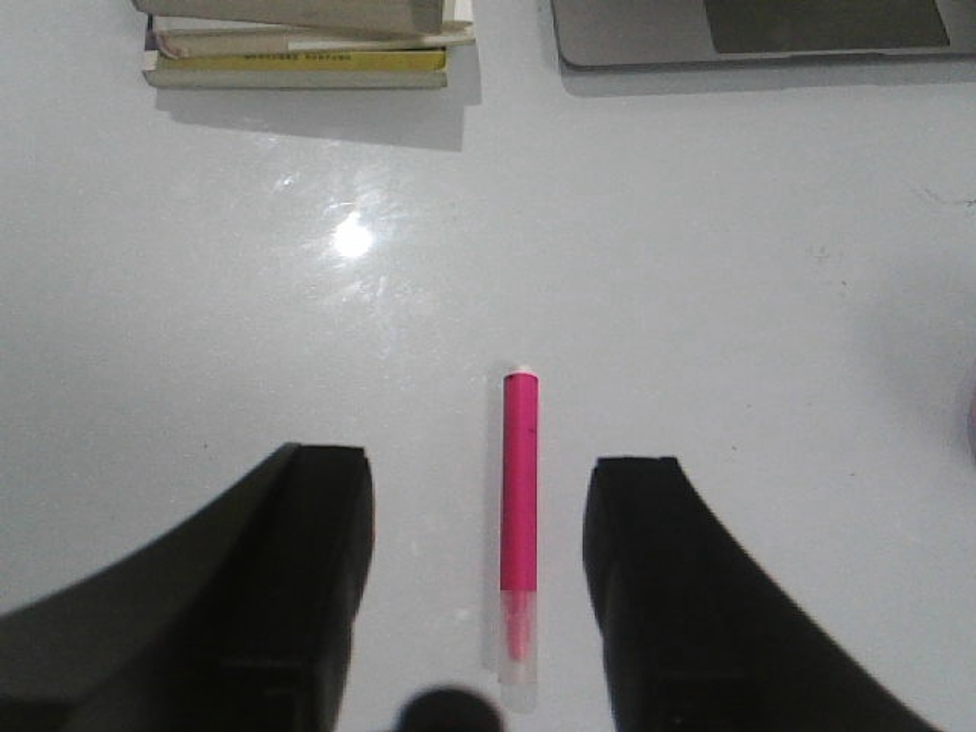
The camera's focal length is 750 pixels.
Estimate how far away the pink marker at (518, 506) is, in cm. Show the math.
Actual span ≈ 13.1 cm
Edges: (517, 686), (519, 369)
Span in pixels = sqrt((519 - 517)^2 + (686 - 369)^2) = 317 px
Distance = focal length * actual span / span in pixels = 750 * 13.1 / 317 = 31.0 cm
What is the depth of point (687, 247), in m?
0.38
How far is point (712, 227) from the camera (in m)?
0.38
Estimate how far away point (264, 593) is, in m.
0.09
